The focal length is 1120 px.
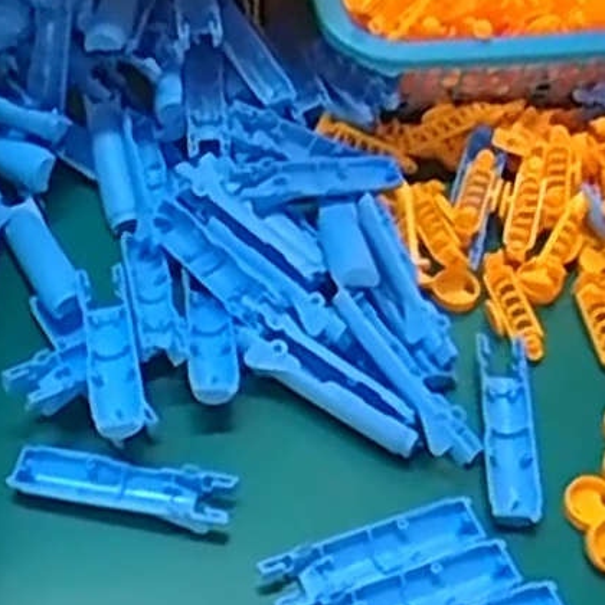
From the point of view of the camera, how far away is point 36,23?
48.7 centimetres

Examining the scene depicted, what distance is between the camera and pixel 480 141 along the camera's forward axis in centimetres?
51.1

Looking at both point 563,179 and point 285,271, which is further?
point 563,179

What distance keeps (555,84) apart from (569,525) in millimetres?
224

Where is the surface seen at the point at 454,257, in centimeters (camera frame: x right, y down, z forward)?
(6.3, -1.9, 46.6)

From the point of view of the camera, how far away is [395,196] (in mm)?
490

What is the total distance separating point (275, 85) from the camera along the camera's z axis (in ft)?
1.634

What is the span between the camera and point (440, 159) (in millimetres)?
521

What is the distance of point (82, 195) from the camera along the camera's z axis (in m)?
0.497

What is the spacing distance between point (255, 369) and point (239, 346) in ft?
0.035

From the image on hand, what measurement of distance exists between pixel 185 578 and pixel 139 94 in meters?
0.228

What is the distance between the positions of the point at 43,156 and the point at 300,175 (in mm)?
111

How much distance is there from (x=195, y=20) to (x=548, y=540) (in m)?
0.254

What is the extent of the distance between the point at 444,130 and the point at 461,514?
0.195 m

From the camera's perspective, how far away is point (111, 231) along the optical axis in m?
0.487

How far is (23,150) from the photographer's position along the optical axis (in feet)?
1.567

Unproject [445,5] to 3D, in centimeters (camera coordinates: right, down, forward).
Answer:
(6.3, -13.1, 48.6)

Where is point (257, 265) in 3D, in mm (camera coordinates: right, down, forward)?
(-18, -15, 444)

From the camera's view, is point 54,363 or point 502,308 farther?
point 502,308

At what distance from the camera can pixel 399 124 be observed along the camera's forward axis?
1.714ft

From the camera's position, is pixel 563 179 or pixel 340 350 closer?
pixel 340 350
